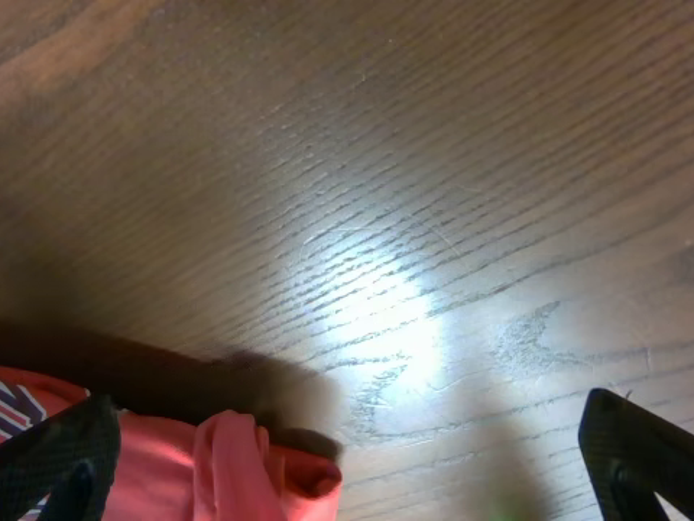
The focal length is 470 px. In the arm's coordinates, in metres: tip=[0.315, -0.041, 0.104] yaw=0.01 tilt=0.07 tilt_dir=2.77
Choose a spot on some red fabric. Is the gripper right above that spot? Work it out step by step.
Red fabric: at (207, 472)
Going straight down, the gripper lands at: (364, 232)
Offset right in the image ≈ -0.071 m
Offset up in the image ≈ -0.110 m
Image right, in the arm's axes = (cos(yaw), sin(yaw)) = (cos(0.01), sin(0.01)) = (1.000, 0.010)
Image up, in the arm's axes = (-sin(yaw), cos(yaw)) = (-0.010, 1.000)
Move = offset right × image right + offset up × image up = -0.071 × (1.000, 0.010) + (-0.110) × (-0.010, 1.000) = (-0.070, -0.111) m
New position = tip + move = (0.315, -0.041) + (-0.070, -0.111) = (0.245, -0.152) m
Distance to move = √((-0.070)² + (-0.111)²) = 0.131 m
Lined up (within 0.02 m)? 0.131 ≥ 0.02, so no
